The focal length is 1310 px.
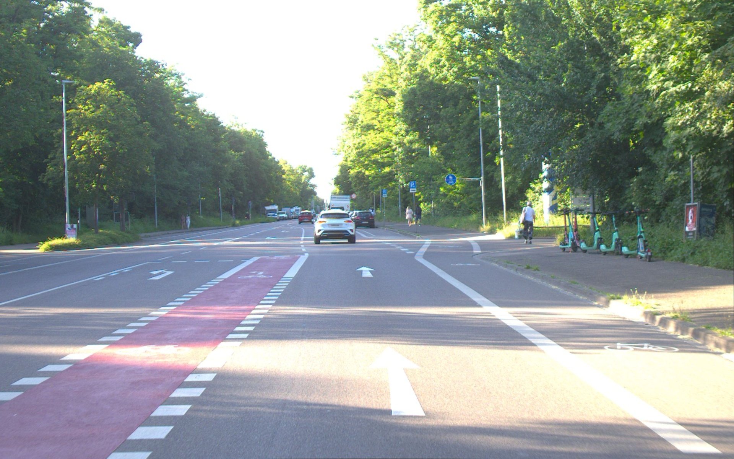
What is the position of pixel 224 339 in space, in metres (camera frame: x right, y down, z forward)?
(-1.66, 1.34, 15.47)

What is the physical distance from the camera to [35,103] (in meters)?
41.2

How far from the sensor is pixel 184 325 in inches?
687

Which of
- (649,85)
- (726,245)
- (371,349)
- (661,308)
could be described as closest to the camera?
(371,349)

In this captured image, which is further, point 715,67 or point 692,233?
point 692,233

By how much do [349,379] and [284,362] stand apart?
143 cm

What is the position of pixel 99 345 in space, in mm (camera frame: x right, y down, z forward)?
(-3019, 1362, 14894)

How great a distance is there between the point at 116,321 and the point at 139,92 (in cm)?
5666

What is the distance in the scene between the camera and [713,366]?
13.1 m

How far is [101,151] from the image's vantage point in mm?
72457

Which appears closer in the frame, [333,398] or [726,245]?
[333,398]

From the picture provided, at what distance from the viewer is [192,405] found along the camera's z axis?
1024 centimetres

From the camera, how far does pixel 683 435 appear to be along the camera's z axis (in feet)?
29.6

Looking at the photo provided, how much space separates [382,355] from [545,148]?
27.4 m

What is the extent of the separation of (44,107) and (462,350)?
2782 cm

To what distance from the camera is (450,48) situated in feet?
250

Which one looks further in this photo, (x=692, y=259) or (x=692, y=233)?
(x=692, y=233)

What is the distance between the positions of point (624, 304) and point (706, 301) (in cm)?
137

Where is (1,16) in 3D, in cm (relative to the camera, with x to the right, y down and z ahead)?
(-1174, -669, 4236)

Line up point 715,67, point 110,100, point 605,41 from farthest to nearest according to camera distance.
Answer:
point 110,100 > point 605,41 > point 715,67

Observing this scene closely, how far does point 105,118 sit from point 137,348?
58.8m

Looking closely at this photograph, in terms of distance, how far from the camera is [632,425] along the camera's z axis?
372 inches

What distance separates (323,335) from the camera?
52.5ft
